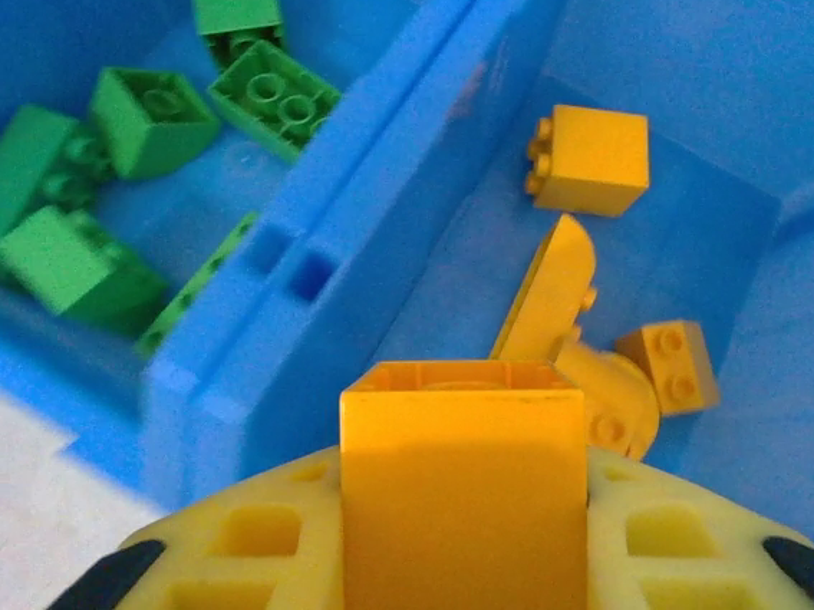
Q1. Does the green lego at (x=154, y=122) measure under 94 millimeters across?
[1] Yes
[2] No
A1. 1

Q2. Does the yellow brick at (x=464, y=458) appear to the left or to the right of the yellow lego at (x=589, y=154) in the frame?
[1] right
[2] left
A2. 2

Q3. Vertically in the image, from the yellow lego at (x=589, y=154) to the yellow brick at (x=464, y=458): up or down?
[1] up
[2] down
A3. 2

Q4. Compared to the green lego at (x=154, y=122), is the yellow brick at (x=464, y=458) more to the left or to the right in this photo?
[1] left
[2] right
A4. 2

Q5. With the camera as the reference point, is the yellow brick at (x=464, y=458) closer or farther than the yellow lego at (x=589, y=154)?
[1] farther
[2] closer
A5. 2

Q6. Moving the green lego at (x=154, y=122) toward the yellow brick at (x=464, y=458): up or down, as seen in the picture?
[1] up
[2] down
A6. 2

